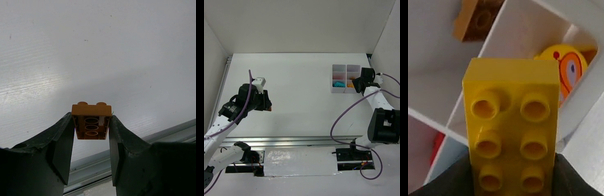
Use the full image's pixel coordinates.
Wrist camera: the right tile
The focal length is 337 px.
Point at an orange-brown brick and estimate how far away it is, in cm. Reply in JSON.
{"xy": [475, 15], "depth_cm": 20.8}
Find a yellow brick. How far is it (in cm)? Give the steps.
Location: (511, 134)
Edge pixels: (468, 139), (555, 139)
Apparent size = 555 - 468 = 87 px
Real size ≈ 3.1 cm
Distance from the camera = focal length × real size / apparent size = 337 × 3.1 / 87 = 12.0 cm
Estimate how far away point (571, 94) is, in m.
0.18
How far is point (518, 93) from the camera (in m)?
0.11
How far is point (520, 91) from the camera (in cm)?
10.9
